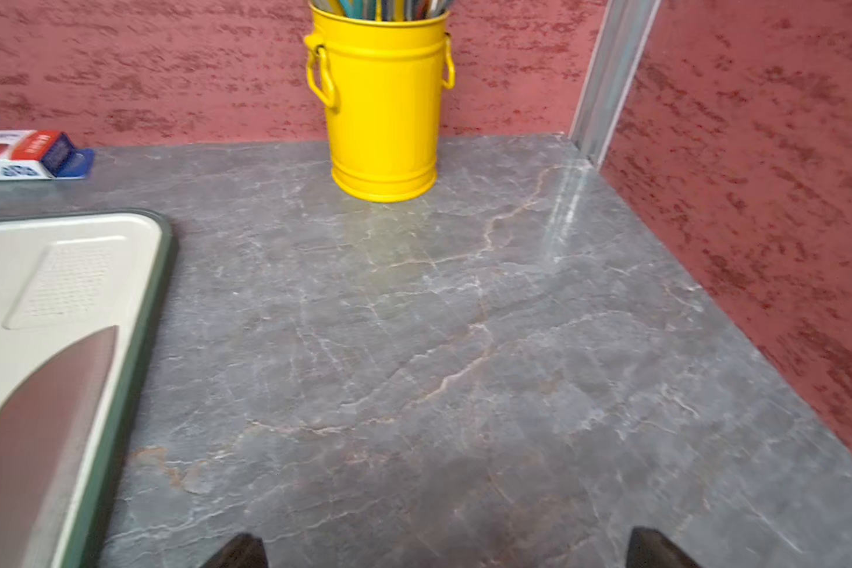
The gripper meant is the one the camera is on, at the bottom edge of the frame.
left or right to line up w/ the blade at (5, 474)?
left

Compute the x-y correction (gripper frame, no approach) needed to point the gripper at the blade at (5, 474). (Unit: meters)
left: 0.190, then down: 0.038

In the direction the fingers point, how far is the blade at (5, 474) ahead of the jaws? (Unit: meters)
0.062

